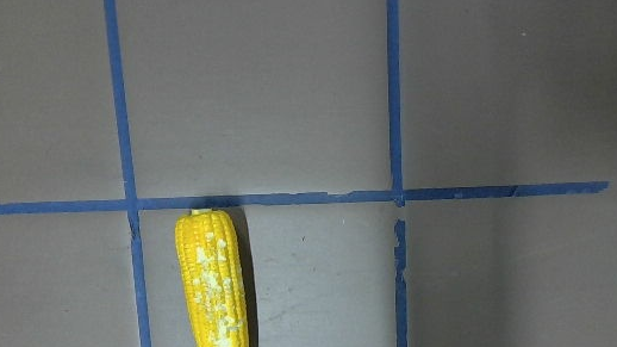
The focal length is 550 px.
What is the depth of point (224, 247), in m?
0.455
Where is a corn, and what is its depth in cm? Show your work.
Location: (205, 234)
Opposite edges: (188, 315), (245, 305)
Size in the image = sqrt((245 - 188)^2 + (315 - 305)^2) = 58 px
True size ≈ 4.7 cm
Depth = focal length * true size / size in the image = 550 * 4.7 / 58 = 44.6 cm
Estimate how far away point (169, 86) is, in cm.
47.3
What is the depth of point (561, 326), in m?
0.503
